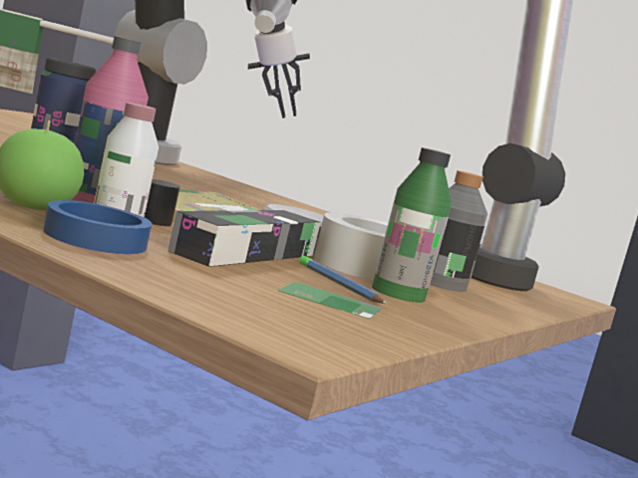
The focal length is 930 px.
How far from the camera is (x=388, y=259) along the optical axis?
0.91 m

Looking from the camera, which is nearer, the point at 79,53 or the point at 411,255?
the point at 411,255

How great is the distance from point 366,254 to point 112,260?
288 millimetres

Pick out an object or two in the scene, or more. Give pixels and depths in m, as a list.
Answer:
- bottle (461, 234): 1.008 m
- box (241, 236): 0.879 m
- cylinder (161, 202): 0.975 m

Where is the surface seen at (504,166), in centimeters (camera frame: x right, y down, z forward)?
(22.3, -8.6, 110.9)

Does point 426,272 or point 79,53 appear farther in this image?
point 79,53

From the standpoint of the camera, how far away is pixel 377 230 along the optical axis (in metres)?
1.05

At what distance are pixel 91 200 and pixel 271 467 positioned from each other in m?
1.61

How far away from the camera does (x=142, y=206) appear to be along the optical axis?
0.93 meters

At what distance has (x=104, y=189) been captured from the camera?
91.7cm

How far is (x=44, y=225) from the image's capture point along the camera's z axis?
0.83 metres

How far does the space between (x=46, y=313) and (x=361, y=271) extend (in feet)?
6.40

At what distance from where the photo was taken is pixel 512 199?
1101 mm

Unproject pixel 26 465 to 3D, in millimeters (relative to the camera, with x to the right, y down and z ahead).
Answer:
(-676, 524, 2140)

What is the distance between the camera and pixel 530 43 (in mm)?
1105

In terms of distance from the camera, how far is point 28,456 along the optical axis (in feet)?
7.17

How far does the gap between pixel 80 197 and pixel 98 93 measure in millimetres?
112
